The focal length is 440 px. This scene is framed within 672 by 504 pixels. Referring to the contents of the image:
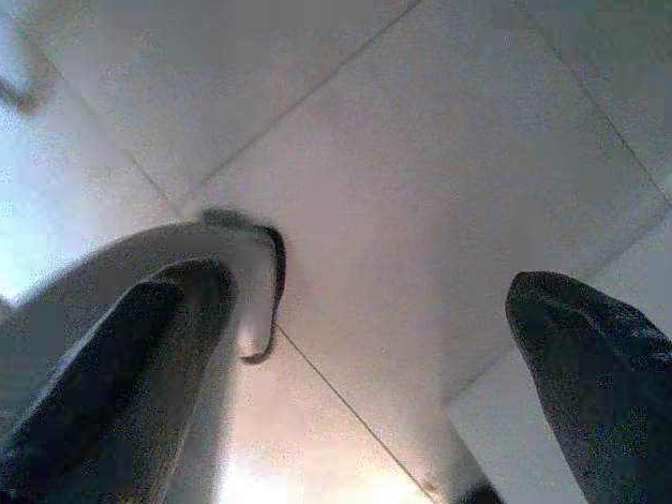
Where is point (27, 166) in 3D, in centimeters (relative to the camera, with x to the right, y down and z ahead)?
(-41.2, -11.4, 57.5)

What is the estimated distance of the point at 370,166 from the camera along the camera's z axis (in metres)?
0.603

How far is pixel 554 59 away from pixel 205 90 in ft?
1.613

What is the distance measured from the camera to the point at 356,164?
0.601 metres

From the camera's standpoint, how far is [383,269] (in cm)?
62.1

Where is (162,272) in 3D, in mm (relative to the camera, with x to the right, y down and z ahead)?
(-34, 4, 85)

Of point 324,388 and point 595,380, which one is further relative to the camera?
point 324,388

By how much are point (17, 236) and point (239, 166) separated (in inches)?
12.42

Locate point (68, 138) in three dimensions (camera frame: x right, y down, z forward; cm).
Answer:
(-35.7, -15.1, 57.3)

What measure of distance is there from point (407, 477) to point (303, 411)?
0.649ft

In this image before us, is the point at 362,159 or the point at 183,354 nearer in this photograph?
the point at 183,354

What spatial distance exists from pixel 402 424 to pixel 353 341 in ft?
0.501

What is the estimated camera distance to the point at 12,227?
0.585 metres

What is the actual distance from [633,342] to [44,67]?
2.292ft

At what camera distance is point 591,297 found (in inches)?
3.05

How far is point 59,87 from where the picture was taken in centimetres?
56.3

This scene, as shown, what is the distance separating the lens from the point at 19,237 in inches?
23.14

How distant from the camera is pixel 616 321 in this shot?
0.071 meters

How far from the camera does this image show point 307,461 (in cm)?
65.7

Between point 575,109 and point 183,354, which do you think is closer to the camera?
point 183,354

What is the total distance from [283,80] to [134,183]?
24.5cm
